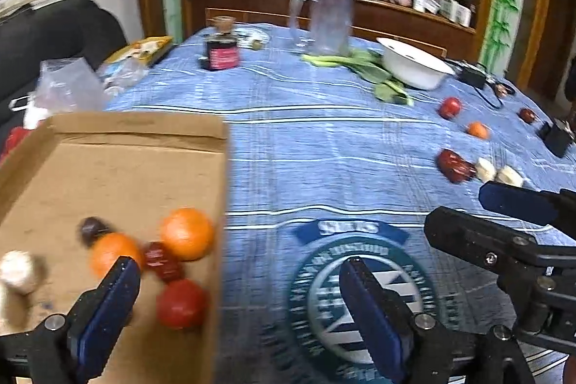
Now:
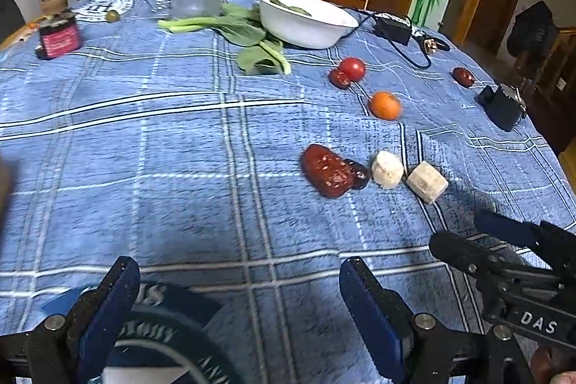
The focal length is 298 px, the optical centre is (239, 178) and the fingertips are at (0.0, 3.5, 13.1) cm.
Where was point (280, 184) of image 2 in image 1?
[426, 172]
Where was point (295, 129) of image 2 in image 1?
[428, 140]
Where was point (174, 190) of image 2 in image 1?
[365, 168]
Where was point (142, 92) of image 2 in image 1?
[326, 103]
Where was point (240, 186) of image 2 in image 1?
[403, 171]
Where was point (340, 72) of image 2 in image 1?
[445, 107]
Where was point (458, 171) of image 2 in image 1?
[527, 174]
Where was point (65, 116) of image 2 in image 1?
[263, 111]
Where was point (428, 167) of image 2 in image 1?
[510, 169]
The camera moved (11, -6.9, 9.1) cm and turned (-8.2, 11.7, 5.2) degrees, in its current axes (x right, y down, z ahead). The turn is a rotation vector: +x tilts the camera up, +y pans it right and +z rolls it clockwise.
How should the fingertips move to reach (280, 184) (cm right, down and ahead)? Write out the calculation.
In image 1: (426, 172)
Lens distortion: too large to triangulate
Depth ≈ 21.9 cm
Right of the camera = (x - centre x) · depth / focal length = (280 - 239) · 21.9 / 298 = 3.0 cm
Down from the camera = (y - centre y) · depth / focal length = (184 - 178) · 21.9 / 298 = 0.4 cm
Offset = (right, down, depth) - fingertips = (3.0, 0.4, 21.9) - (0.0, 3.5, 13.1) = (3.0, -3.1, 8.8) cm
If I closed now, would that point be between the fingertips? no
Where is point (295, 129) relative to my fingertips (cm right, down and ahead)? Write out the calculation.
In image 1: (428, 140)
Lens distortion: too large to triangulate
Depth ≈ 24.8 cm
Right of the camera ≈ 4.8 cm
Down from the camera ≈ -4.2 cm
Offset = (right, down, depth) - fingertips = (4.8, -4.2, 24.8) - (0.0, 3.5, 13.1) = (4.8, -7.7, 11.7) cm
If I closed now, would that point be between the fingertips? no
